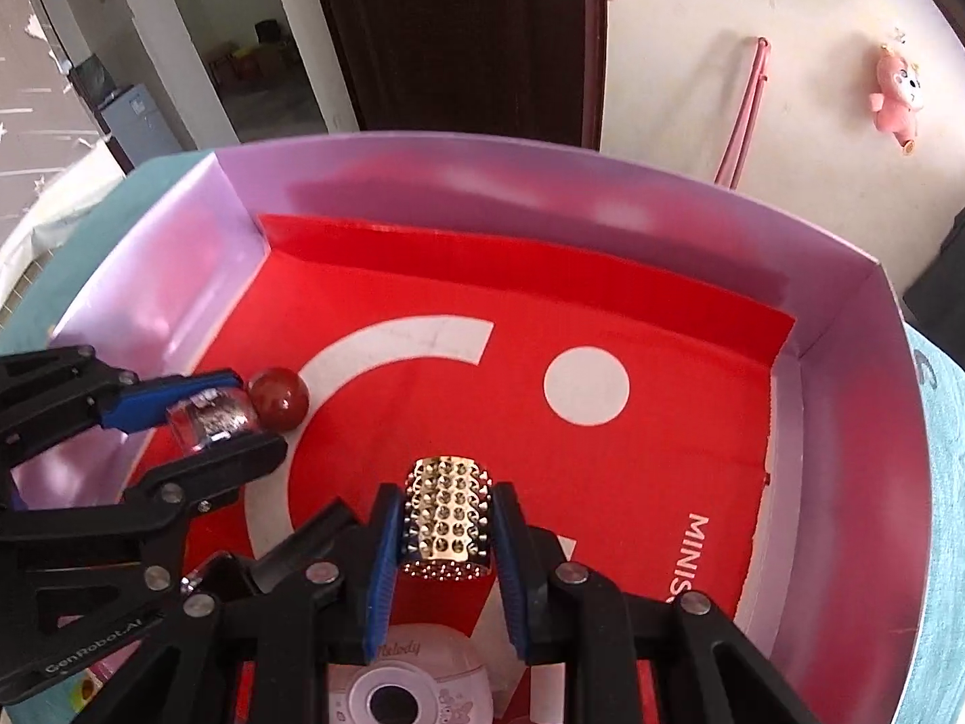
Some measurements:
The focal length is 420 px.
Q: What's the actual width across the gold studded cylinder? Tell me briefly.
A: My estimate is 2.2 cm.
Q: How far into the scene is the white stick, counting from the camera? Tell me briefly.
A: Roughly 8.7 cm.
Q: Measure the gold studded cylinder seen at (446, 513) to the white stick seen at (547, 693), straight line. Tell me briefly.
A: Just about 5.9 cm.
